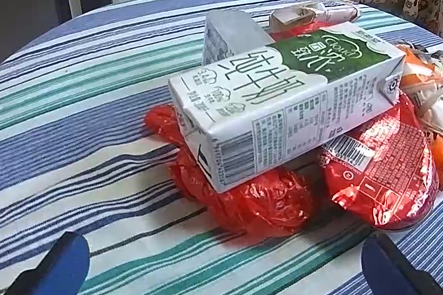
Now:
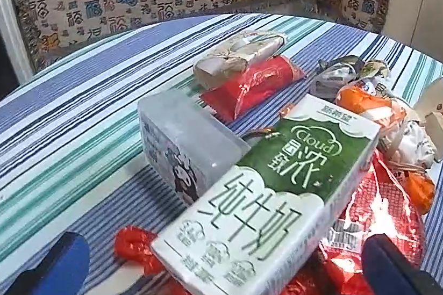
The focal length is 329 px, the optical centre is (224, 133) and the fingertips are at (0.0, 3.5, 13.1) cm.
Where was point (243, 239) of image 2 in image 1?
[247, 91]
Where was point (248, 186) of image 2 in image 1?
[268, 59]
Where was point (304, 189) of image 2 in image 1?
[315, 71]
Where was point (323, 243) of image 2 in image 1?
[328, 150]
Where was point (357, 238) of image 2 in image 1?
[365, 157]
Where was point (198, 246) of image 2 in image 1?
[207, 87]
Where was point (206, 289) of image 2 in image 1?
[197, 114]
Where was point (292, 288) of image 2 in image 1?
[285, 179]
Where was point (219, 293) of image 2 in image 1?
[206, 117]
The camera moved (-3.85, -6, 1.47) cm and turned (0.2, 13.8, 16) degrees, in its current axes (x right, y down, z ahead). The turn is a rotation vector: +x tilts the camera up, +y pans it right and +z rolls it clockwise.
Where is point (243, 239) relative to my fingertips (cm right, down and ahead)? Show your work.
In image 1: (247, 91)
Lens distortion: small
Without the rotation = (247, 91) rotated by (-0.2, -13.8, -16) degrees = (156, 98)
Parallax in y = 98 - 239 = -141 px
Pixels from centre = 98 - 133 = -35 px
Depth = (focal length * move down - pixels from centre * move ahead) / parallax = (329 * (-6) - (-35) * 1.47) / (-141) = (-1974 - (-51.45)) / (-141) = -1922.55 / (-141) = 13.6 cm
Right of the camera = (x - centre x) * depth / focal length = (243 - 224) * 13.6 / 329 = 0.8 cm
Down from the camera = (y - centre y) * depth / focal length = (239 - 133) * 13.6 / 329 = 4.4 cm
Offset = (right, down, depth) - fingertips = (0.8, 4.4, 13.6) - (0.0, 3.5, 13.1) = (0.8, 0.9, 0.5) cm
Is that point where the fingertips would close? maybe
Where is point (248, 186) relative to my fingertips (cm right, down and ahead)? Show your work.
In image 1: (268, 59)
Lens distortion: small
Without the rotation = (268, 59) rotated by (-0.2, -13.8, -16) degrees = (167, 62)
Parallax in y = 62 - 186 = -124 px
Pixels from centre = 62 - 133 = -71 px
Depth = (focal length * move down - pixels from centre * move ahead) / parallax = (329 * (-6) - (-71) * 1.47) / (-124) = (-1974 - (-104.37)) / (-124) = -1869.63 / (-124) = 15.1 cm
Right of the camera = (x - centre x) * depth / focal length = (248 - 224) * 15.1 / 329 = 1.1 cm
Down from the camera = (y - centre y) * depth / focal length = (186 - 133) * 15.1 / 329 = 2.4 cm
Offset = (right, down, depth) - fingertips = (1.1, 2.4, 15.1) - (0.0, 3.5, 13.1) = (1.1, -1.1, 2.0) cm
Is that point where the fingertips would close? no
